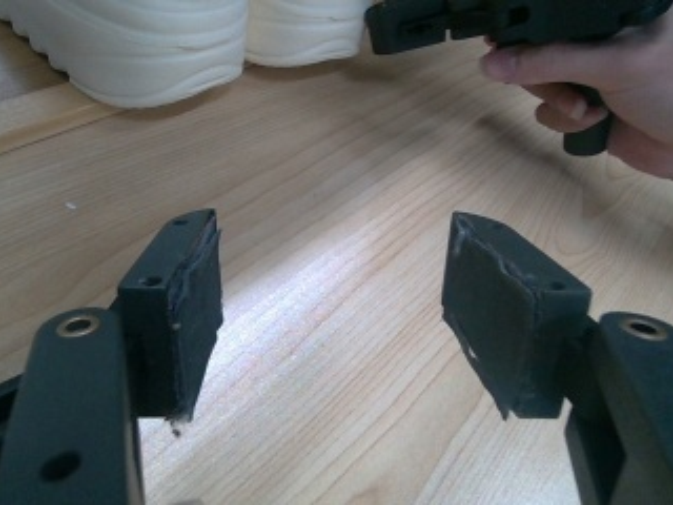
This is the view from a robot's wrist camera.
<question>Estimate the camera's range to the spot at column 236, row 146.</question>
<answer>0.228 meters.</answer>
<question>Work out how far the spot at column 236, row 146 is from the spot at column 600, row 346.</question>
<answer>0.192 meters.</answer>
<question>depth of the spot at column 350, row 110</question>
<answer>0.274 meters.</answer>
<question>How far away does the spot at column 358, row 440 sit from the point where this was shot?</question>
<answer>0.164 meters.</answer>
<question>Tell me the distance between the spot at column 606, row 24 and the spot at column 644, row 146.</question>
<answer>0.081 meters.</answer>
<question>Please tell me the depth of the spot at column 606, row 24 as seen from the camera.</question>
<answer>0.208 meters.</answer>
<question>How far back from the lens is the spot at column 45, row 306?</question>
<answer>0.155 meters.</answer>
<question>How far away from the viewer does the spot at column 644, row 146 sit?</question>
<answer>0.258 meters.</answer>
